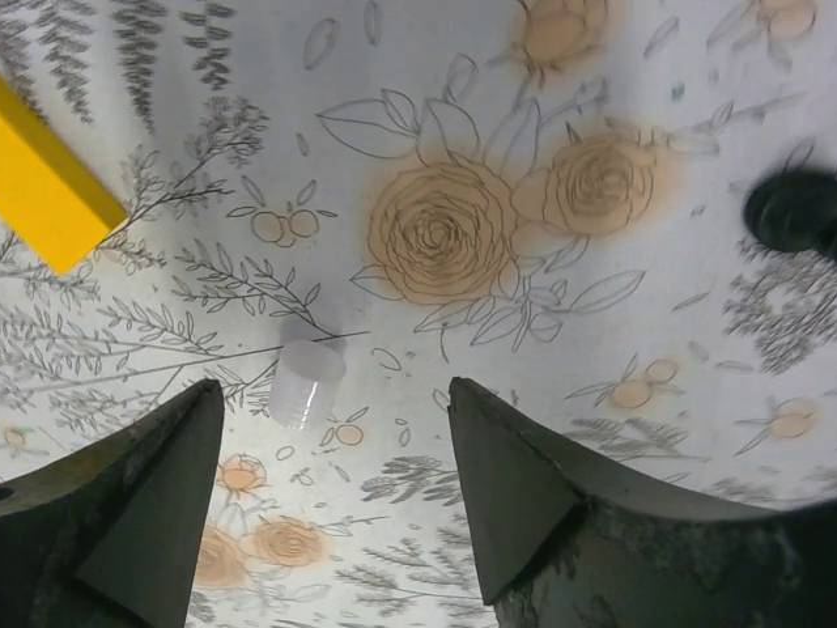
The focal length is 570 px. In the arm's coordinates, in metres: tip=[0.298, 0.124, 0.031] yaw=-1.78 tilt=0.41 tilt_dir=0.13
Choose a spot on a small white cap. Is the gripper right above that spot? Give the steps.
Small white cap: at (310, 369)
Going straight down, the gripper lands at: (348, 336)
Gap right in the picture ≈ -0.013 m
Gap up in the picture ≈ -0.013 m
Picture right, in the arm's axes = (cos(yaw), sin(yaw)) = (cos(-1.78), sin(-1.78)) = (-0.208, -0.978)
Picture up, in the arm's axes = (-sin(yaw), cos(yaw)) = (0.978, -0.208)
Move = gap right × picture right + gap up × picture up = -0.013 × (-0.208, -0.978) + (-0.013) × (0.978, -0.208) = (-0.010, 0.015) m
Goal = tip + move = (0.298, 0.124) + (-0.010, 0.015) = (0.288, 0.139) m
Distance to move = √((-0.010)² + 0.015²) = 0.018 m
Lined up (within 0.02 m)? 0.018 < 0.02, so yes
